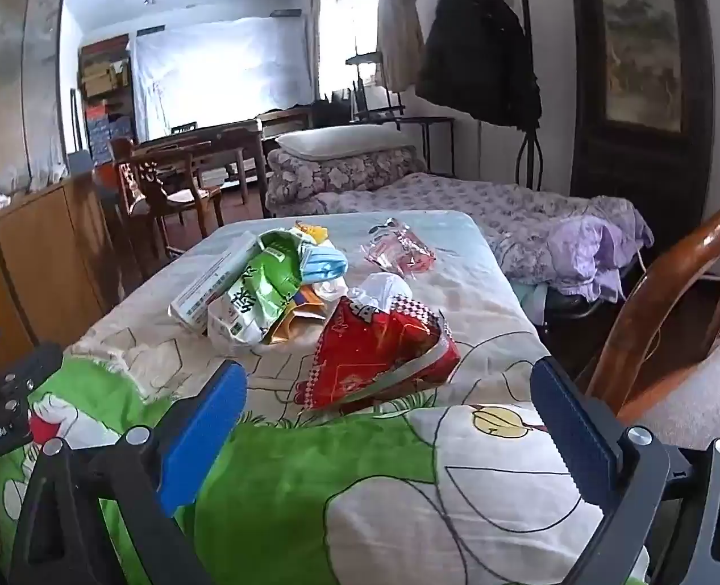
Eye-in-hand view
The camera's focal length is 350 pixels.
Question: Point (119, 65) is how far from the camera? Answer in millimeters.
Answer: The depth is 2474 millimeters.

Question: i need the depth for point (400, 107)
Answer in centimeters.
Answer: About 213.1 centimeters.

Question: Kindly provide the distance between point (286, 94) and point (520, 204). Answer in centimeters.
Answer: Around 315.5 centimeters, point to point.

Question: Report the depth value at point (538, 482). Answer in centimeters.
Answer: Its depth is about 11.1 centimeters.

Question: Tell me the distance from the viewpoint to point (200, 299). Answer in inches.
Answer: Somewhere near 11.5 inches.

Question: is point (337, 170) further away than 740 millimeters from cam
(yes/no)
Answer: yes

